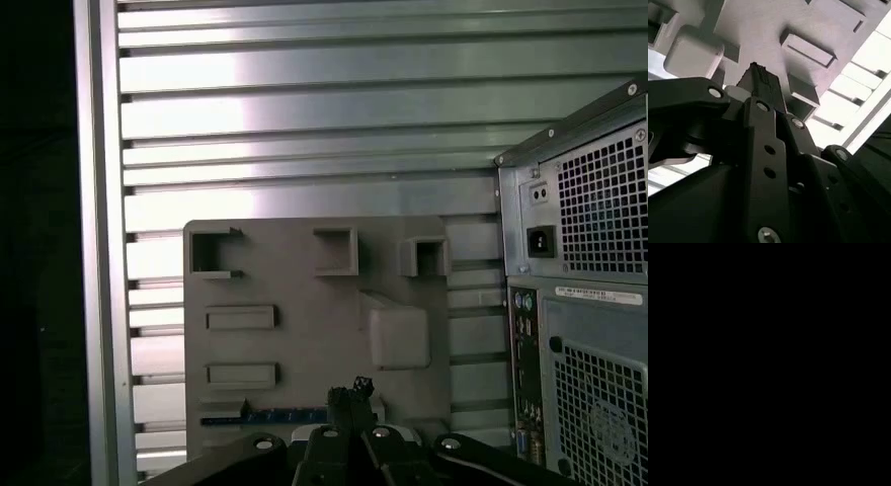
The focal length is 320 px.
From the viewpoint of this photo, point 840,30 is 31.8 centimetres away.
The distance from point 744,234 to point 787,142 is 5.7 centimetres.
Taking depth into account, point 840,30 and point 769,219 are 28.0 centimetres apart.
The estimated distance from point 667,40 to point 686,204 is 27.5 centimetres.
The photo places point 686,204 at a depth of 7.1 centimetres.
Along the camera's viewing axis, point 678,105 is 10.0 centimetres out.
